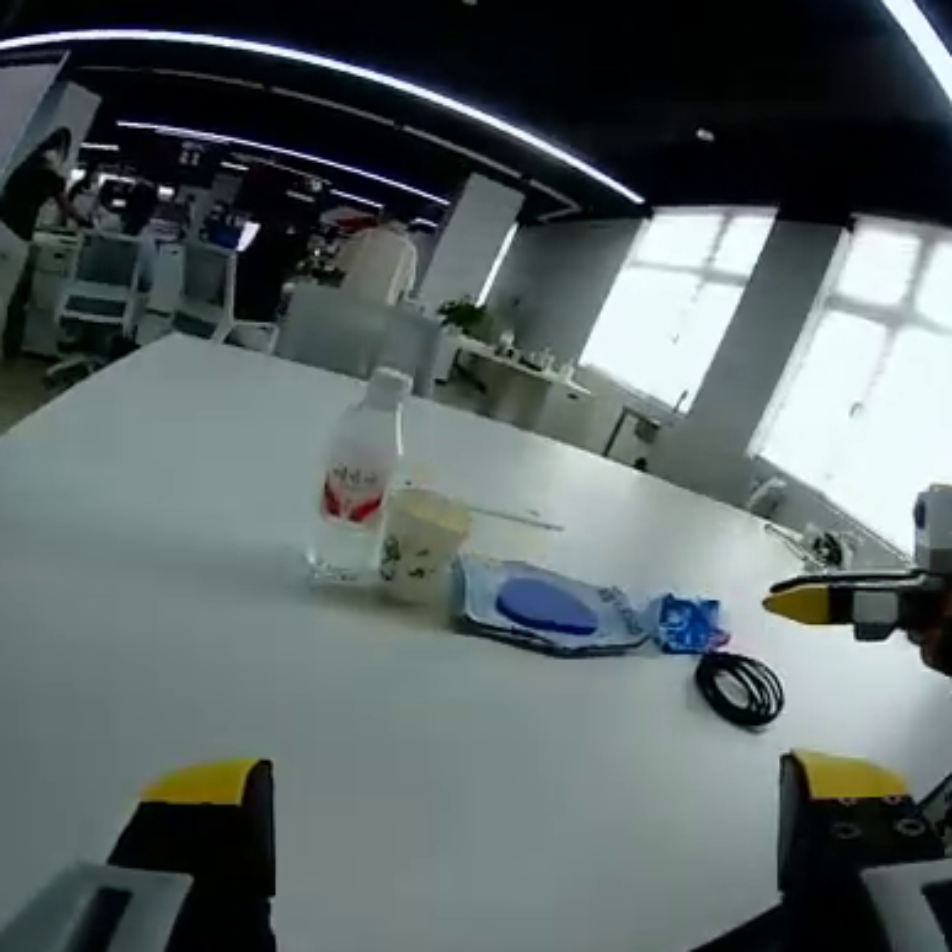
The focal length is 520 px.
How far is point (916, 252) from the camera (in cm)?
198.7
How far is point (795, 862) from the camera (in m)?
0.070
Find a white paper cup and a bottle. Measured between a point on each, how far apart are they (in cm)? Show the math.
White paper cup: pixel (426, 522), depth ≈ 40.3 cm
Bottle: pixel (367, 448), depth ≈ 35.9 cm
Difference across the image ≈ 6.4 cm
Depth difference = 40.3 - 35.9 = 4.4 cm
Distance = √(difference across the image² + depth difference²) = √(6.4² + 4.4²) = 7.8 cm
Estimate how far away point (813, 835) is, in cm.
7.1
